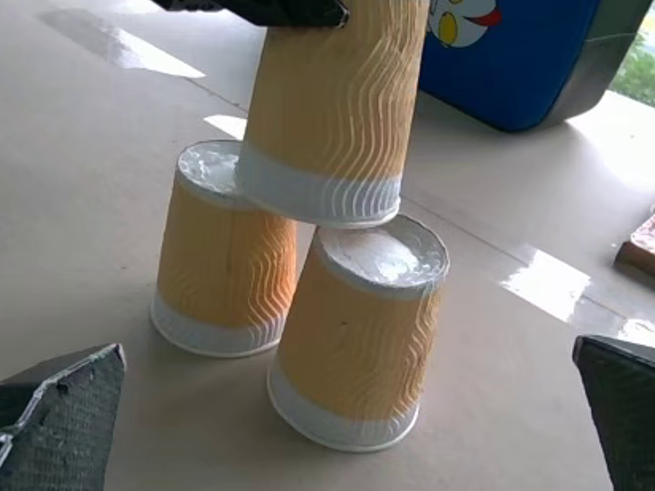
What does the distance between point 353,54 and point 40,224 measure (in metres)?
0.229

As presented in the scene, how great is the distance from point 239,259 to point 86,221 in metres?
0.139

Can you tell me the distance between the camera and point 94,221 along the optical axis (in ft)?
1.196

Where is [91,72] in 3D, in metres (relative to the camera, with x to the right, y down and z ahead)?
(-0.199, -0.146, 0.527)

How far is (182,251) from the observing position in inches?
10.93

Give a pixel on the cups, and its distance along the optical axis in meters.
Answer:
(329,247), 0.244 meters

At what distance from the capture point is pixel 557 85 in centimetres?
52.5

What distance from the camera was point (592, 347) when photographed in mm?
95

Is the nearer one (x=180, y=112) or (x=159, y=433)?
(x=159, y=433)

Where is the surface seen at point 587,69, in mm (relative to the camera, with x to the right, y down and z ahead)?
(210, -142, 529)

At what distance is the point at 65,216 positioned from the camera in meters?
0.364

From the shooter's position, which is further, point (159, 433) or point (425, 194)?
point (425, 194)

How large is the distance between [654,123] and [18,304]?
1.936 feet

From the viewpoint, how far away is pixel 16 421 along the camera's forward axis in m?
0.065

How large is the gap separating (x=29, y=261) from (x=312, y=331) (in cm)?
17.4

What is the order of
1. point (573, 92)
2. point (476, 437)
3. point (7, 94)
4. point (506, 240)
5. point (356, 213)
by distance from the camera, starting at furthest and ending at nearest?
1. point (573, 92)
2. point (7, 94)
3. point (506, 240)
4. point (476, 437)
5. point (356, 213)

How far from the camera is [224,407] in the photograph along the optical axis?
10.69 inches

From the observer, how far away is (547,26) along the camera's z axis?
51.0cm
